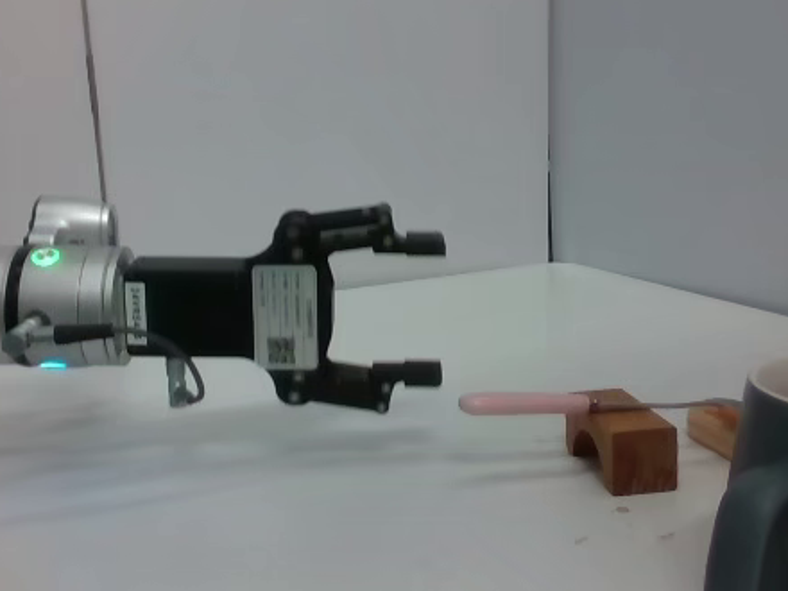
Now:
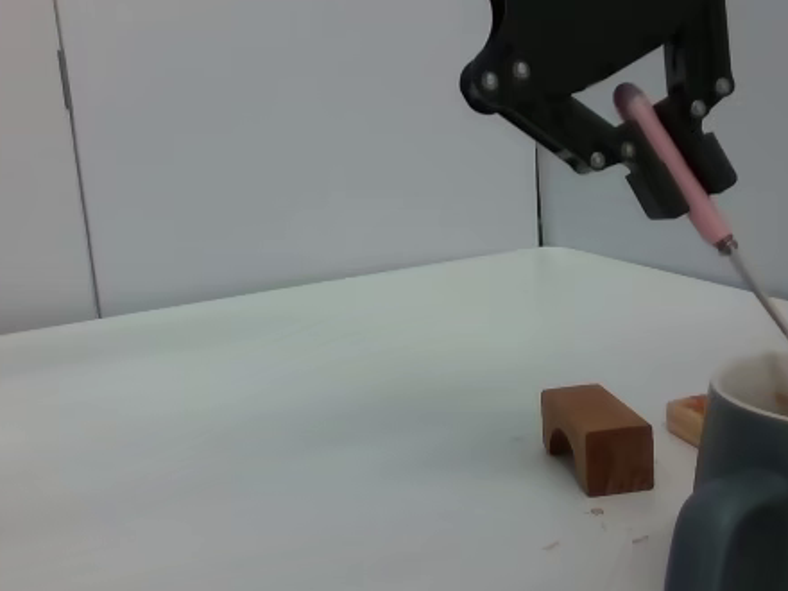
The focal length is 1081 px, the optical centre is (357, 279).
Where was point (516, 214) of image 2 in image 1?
[528, 229]
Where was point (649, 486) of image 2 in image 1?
[672, 486]
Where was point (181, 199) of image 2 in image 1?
[201, 206]
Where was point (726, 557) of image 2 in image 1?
[767, 540]
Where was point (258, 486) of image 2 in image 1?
[288, 480]
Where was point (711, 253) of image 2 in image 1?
[717, 270]
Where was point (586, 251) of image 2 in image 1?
[596, 268]
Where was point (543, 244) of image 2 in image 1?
[554, 260]
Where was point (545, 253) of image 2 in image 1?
[557, 269]
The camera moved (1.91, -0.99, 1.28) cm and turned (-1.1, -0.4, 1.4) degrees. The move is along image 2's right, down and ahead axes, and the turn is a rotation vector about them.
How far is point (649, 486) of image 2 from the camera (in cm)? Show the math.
In image 1: (672, 486)
Lens distortion: small
Corrected for the turn = (672, 486) rotated by (1.1, 0.4, -1.4) degrees = (684, 457)
Shift in x = 684 − 649 = 35 px
Pixels from centre = 684 − 357 = 327 px
Depth = (focal length × move right − pixels from centre × move ahead) / shift = (1081 × 1.91 − 327 × 1.28) / 35 = (2064.71 − 418.56) / 35 = 1646.15 / 35 = 47.0 cm
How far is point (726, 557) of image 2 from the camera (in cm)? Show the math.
In image 1: (767, 540)
Lens distortion: small
Corrected for the turn = (767, 540) rotated by (1.1, 0.4, -1.4) degrees = (780, 509)
Shift in x = 780 − 726 = 54 px
Pixels from centre = 780 − 357 = 423 px
Depth = (focal length × move right − pixels from centre × move ahead) / shift = (1081 × 1.91 − 423 × 1.28) / 54 = (2064.71 − 541.44) / 54 = 1523.27 / 54 = 28.2 cm
